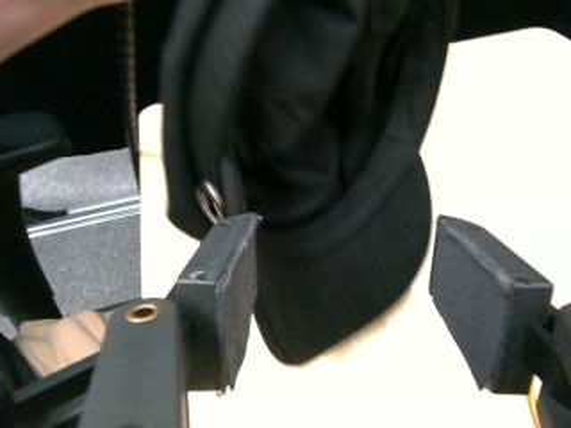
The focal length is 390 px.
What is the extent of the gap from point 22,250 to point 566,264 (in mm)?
557

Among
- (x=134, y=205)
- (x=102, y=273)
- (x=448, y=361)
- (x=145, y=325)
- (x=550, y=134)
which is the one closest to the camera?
(x=145, y=325)

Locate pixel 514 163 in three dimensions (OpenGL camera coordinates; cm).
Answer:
(22.3, 4.9, -36.4)

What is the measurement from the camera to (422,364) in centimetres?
25.3

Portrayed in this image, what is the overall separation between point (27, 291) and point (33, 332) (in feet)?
0.435

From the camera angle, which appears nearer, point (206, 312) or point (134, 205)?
point (206, 312)

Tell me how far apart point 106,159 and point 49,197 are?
21.7 centimetres

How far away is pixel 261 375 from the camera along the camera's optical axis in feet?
0.857

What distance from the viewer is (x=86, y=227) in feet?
3.967

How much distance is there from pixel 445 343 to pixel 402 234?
80mm

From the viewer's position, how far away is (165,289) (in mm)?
313

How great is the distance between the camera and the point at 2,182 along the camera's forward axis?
0.401 meters

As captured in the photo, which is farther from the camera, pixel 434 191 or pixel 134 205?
pixel 134 205

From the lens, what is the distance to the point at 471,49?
1.682ft

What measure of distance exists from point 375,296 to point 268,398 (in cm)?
9.7

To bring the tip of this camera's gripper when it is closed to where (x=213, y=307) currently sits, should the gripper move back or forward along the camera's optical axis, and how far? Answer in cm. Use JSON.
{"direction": "back", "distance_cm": 4.1}

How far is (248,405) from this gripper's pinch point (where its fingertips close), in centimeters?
18.4

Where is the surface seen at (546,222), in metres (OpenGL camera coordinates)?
(0.221, -0.007, -0.315)

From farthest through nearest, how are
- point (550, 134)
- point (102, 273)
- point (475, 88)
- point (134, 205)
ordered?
point (134, 205) → point (102, 273) → point (475, 88) → point (550, 134)

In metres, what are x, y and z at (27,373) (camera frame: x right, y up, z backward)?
(-0.221, -0.137, -0.343)

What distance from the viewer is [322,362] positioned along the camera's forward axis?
0.859 feet

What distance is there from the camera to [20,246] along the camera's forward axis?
464 mm

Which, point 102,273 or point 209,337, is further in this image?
point 102,273

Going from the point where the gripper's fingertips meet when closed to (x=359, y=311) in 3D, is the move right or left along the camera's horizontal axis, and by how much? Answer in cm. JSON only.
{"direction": "right", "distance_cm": 3.6}

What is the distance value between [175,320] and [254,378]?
217 mm

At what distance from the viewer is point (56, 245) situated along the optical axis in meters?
1.176

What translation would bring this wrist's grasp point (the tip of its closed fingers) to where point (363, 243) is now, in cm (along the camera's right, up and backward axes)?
(4.0, -1.4, -15.8)
